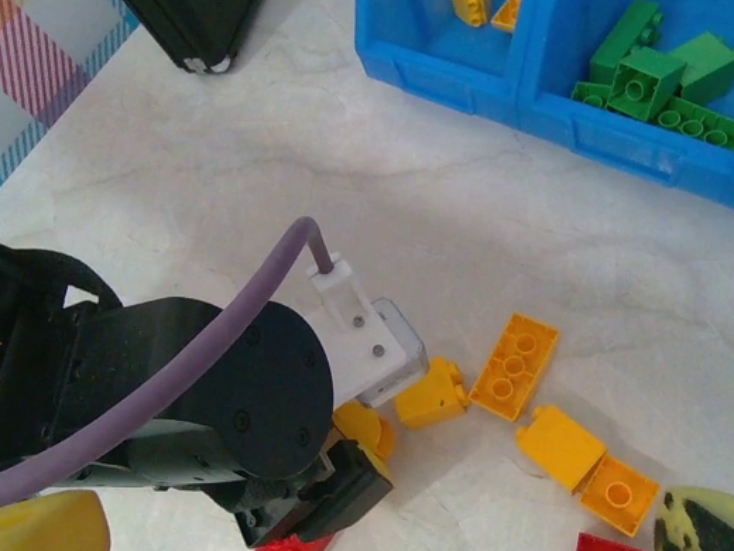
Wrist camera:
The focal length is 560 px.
<question>If the green brick at (x=635, y=30) slid sideways at a constant speed, which way, right or left, would get it out of the photo later?</question>
<answer>left</answer>
<question>Which side of the image centre has room free of the green brick at (x=635, y=30), left or right?</question>
<answer>left</answer>
